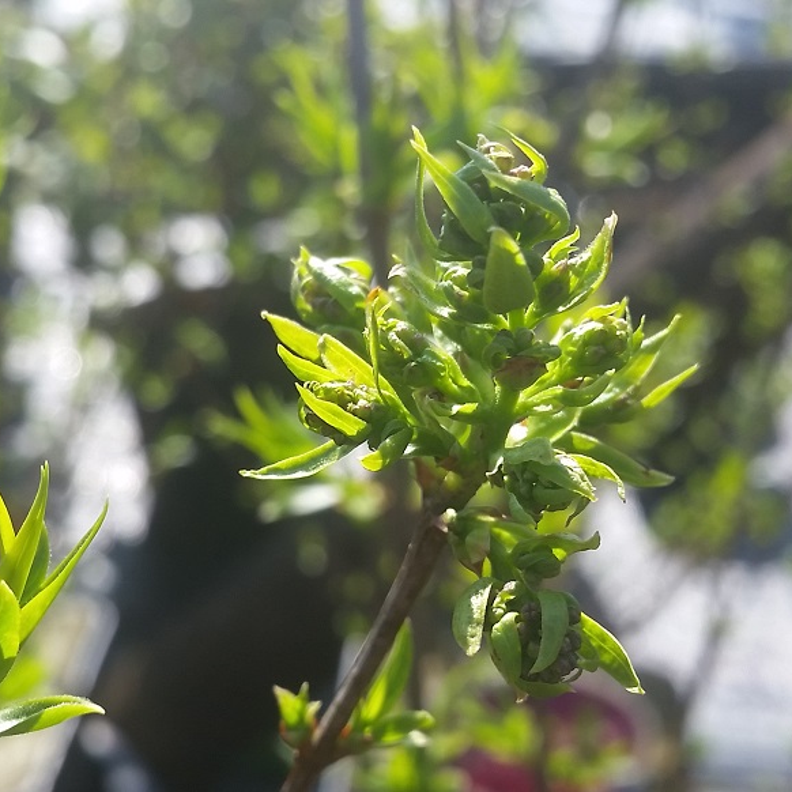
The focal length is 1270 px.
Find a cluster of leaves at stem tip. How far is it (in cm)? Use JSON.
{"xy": [483, 400], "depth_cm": 13.7}
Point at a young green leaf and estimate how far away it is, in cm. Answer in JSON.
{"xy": [7, 723], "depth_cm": 13.3}
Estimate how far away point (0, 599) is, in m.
0.136
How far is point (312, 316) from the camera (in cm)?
14.7
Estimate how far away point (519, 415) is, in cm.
13.8
